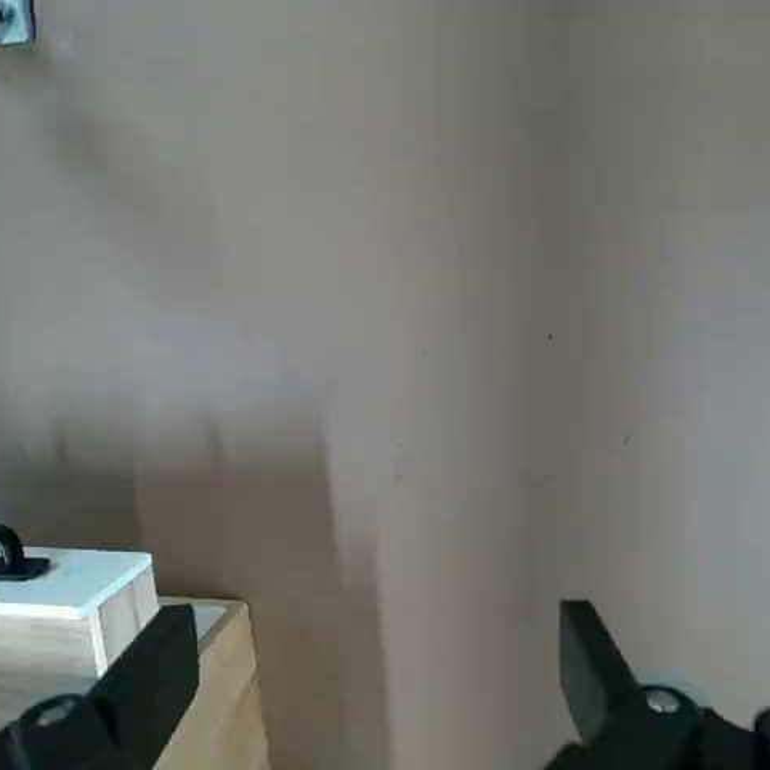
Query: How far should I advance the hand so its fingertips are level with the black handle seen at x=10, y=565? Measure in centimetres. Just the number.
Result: 28.0
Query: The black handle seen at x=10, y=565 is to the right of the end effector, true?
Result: no
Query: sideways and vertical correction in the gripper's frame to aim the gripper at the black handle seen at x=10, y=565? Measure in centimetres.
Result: left: 28.8, down: 10.8
